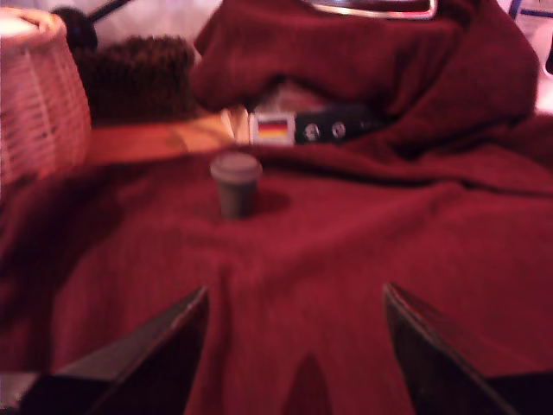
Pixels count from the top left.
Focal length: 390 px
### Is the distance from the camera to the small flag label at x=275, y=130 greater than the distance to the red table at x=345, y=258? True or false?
True.

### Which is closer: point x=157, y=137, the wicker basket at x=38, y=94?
The wicker basket at x=38, y=94.

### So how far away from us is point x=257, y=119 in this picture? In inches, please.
Around 13.2 inches.

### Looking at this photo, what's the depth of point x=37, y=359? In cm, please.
Around 17.4 centimetres.

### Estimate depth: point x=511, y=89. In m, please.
Around 0.349 metres.

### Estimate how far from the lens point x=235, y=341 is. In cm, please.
Around 19.2 centimetres.

